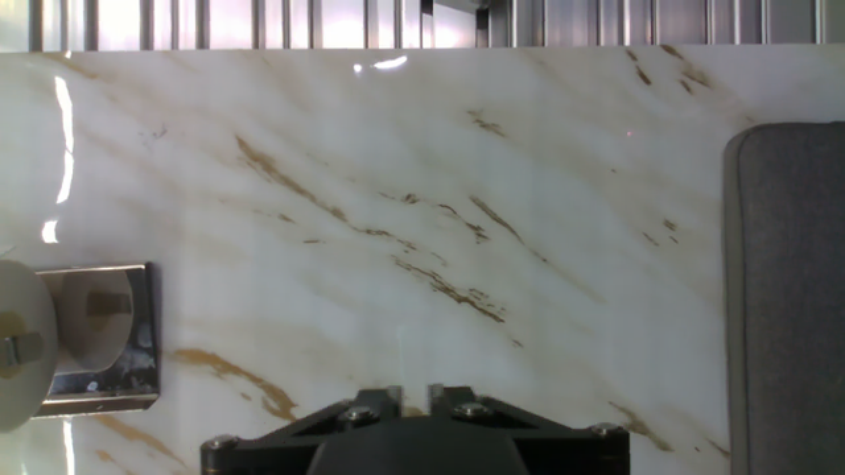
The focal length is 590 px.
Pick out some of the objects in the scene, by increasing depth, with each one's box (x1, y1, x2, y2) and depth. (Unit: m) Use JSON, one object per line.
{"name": "gray fabric mat", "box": [725, 123, 845, 475], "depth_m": 0.417}
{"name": "shiny metal tray", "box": [34, 264, 160, 418], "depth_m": 0.422}

